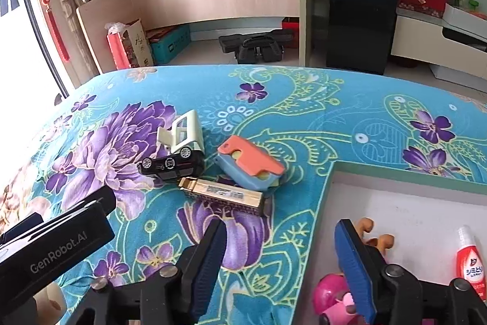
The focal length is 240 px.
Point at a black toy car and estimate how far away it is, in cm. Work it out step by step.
Position in the image: (188, 162)
Endpoints: (170, 154), (173, 180)
Size in the image = sqrt((173 - 170)^2 + (180 - 154)^2) = 26 px
True size: about 2.5 cm
Depth = focal length * true size / size in the image = 240 * 2.5 / 26 = 23.1 cm
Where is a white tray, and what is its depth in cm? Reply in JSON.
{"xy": [421, 209], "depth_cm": 20.3}
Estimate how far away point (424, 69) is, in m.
1.233
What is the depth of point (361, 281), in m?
0.071
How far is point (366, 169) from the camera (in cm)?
21.0
